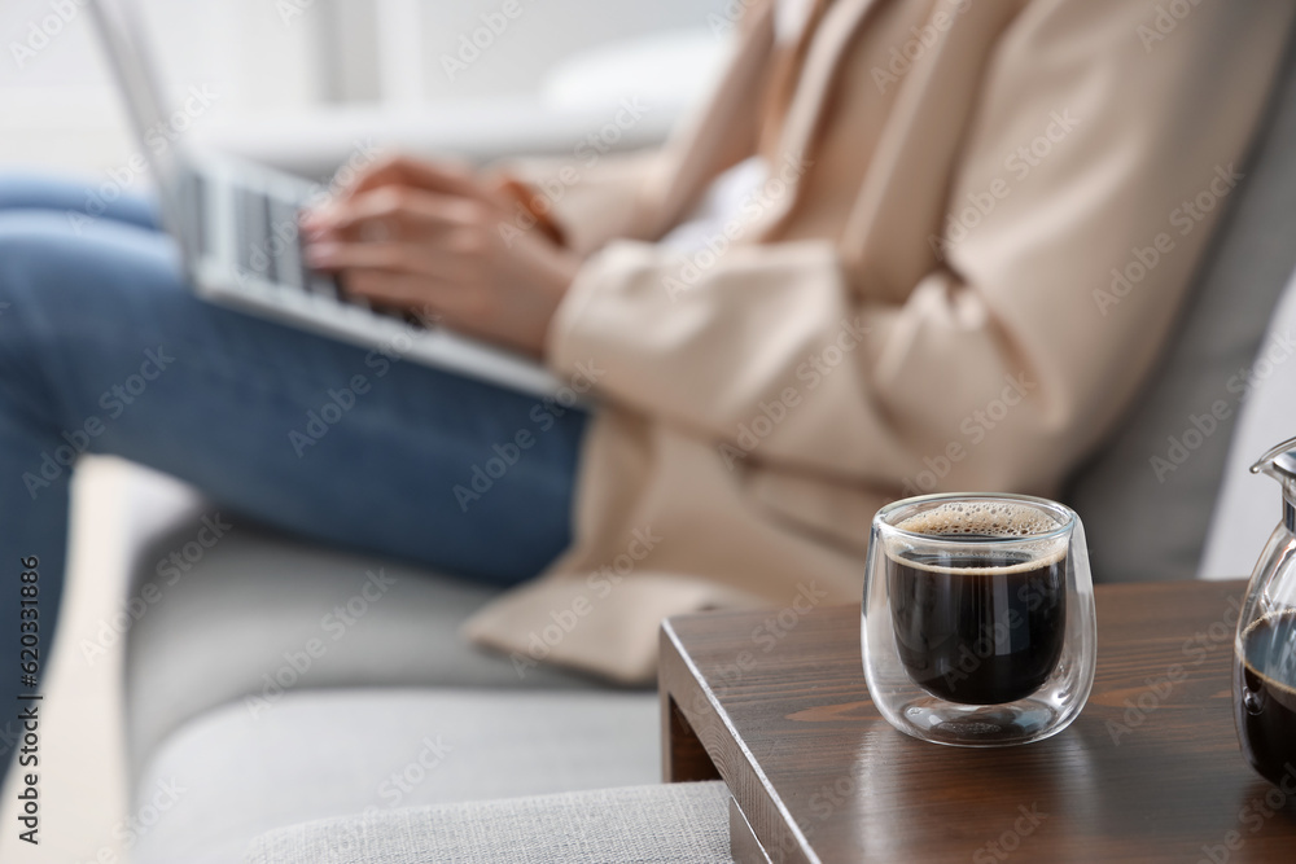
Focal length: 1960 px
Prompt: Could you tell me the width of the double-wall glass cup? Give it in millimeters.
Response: 84

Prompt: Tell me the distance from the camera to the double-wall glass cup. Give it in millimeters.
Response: 694

